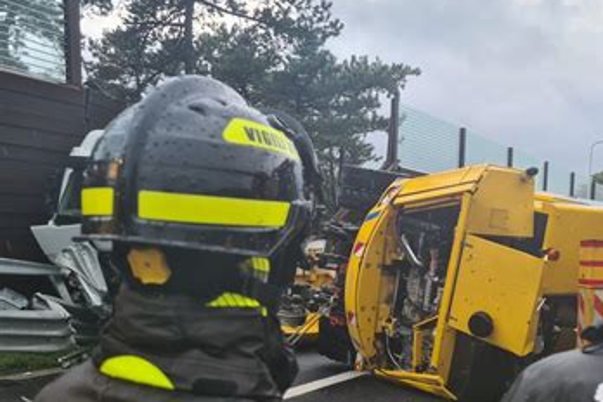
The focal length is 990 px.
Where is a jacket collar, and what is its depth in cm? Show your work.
Location: (196, 347)
Opposite edges: (106, 330), (291, 364)
Apparent size = √((291 − 106)² + (364 − 330)²) = 188 px
Real size ≈ 21.3 cm
Depth = focal length × real size ÷ apparent size = 990 × 21.3 ÷ 188 = 112.2 cm
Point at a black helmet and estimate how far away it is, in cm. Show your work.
Location: (196, 175)
Opposite edges: (90, 163), (302, 186)
Apparent size = √((302 − 90)² + (186 − 163)²) = 213 px
Real size ≈ 25.8 cm
Depth = focal length × real size ÷ apparent size = 990 × 25.8 ÷ 213 = 119.9 cm
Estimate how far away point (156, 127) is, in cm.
119.3
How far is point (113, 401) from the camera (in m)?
1.096
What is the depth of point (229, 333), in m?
1.132
